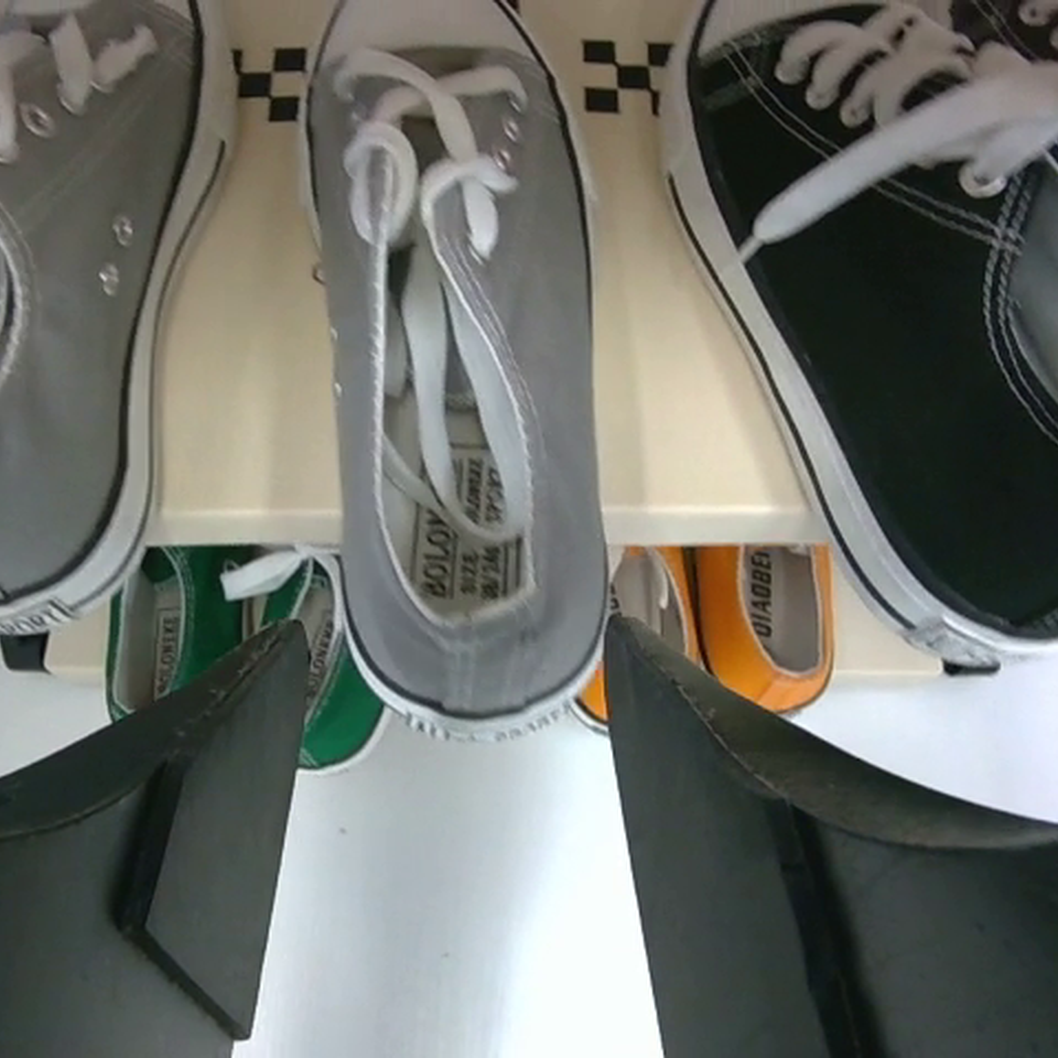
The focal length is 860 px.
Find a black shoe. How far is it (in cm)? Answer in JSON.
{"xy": [909, 258], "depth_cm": 21.2}
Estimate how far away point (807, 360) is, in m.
0.233
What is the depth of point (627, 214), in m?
0.290
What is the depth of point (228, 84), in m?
0.300
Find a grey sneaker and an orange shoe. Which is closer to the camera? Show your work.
Grey sneaker: at (91, 133), depth: about 23.2 cm
Orange shoe: at (761, 596), depth: about 38.9 cm
Depths: 23.2 < 38.9
Closer to the camera: grey sneaker
